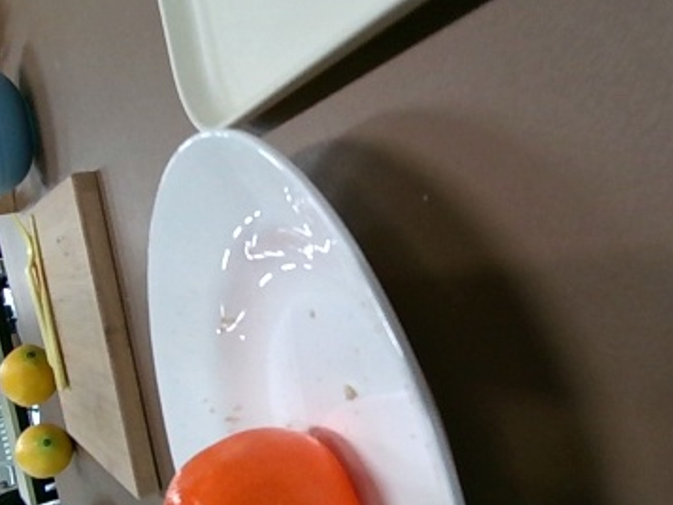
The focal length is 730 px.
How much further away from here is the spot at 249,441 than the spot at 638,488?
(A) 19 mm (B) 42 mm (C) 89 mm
(C) 89 mm
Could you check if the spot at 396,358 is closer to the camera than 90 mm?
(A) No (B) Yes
(A) No
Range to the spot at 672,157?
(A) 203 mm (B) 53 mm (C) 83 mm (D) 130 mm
(D) 130 mm
